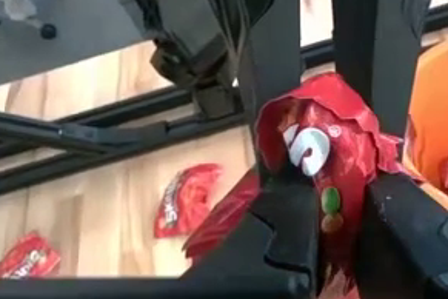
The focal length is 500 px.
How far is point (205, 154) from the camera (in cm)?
55.4
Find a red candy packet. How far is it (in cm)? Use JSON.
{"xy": [182, 211], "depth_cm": 49.1}
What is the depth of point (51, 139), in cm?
52.9
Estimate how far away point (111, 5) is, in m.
2.212
